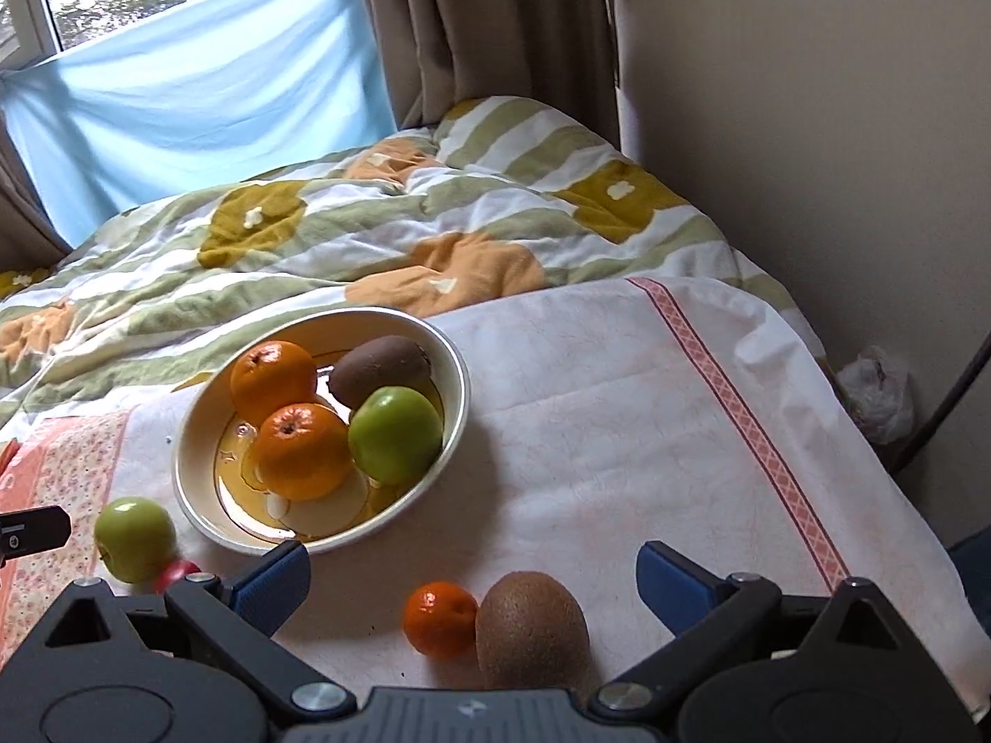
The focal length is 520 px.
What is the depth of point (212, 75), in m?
1.080
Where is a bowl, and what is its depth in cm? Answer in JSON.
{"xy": [329, 335], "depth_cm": 37.6}
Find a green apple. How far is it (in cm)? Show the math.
Position in the image: (394, 436)
Edges: (364, 472), (426, 398)
Size in pixels = √((426 − 364)² + (472 − 398)²) = 97 px
Physical size ≈ 5.2 cm
Depth = focal length × physical size ÷ size in pixels = 520 × 5.2 ÷ 97 = 27.9 cm
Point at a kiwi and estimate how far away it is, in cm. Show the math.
Position in the image: (391, 360)
Edges: (328, 386), (426, 354)
Size in pixels = √((426 − 328)² + (386 − 354)²) = 103 px
Physical size ≈ 6.6 cm
Depth = focal length × physical size ÷ size in pixels = 520 × 6.6 ÷ 103 = 33.3 cm
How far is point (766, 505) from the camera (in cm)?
26.1
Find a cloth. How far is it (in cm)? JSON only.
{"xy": [220, 89], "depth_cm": 111.8}
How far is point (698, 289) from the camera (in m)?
0.371
